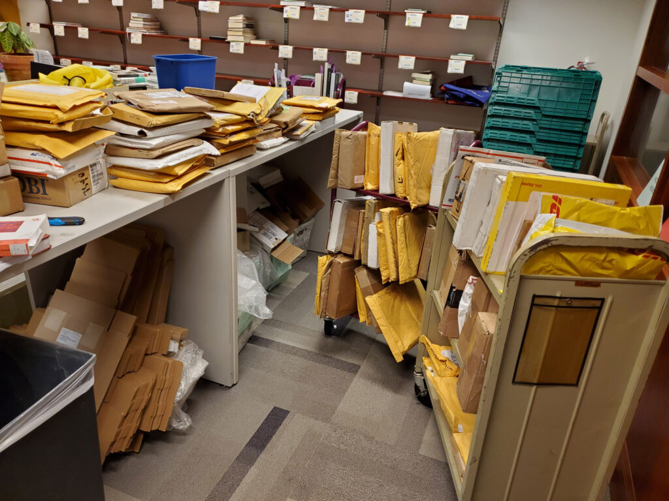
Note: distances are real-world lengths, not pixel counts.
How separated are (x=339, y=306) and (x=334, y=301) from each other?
0.12 ft

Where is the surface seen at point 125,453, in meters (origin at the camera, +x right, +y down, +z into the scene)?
(-0.72, 0.70, 1.61)

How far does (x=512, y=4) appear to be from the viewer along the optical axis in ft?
12.0

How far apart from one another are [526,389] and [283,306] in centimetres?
161

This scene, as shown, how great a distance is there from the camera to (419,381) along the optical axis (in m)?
1.95

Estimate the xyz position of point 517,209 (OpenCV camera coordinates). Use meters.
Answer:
(0.46, -0.10, 1.19)

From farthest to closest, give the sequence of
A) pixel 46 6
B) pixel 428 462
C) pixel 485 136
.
pixel 46 6
pixel 485 136
pixel 428 462

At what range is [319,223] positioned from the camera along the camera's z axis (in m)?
3.14

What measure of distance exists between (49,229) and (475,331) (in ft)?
3.53

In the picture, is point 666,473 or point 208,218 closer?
point 666,473

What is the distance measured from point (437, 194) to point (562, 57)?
8.39 ft

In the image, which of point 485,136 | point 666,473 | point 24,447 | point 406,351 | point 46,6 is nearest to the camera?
point 24,447

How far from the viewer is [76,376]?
41.5 inches

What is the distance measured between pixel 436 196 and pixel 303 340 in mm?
958

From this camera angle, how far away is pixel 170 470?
5.13 ft

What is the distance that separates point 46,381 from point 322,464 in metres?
0.92

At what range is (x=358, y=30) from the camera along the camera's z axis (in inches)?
167

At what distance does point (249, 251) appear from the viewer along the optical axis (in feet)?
8.01

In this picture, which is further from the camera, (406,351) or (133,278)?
(406,351)

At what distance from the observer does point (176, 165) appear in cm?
138

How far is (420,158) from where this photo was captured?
1870 mm

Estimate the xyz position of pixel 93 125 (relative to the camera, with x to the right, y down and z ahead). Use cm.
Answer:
(-63, -33, 122)

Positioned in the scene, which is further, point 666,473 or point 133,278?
point 133,278
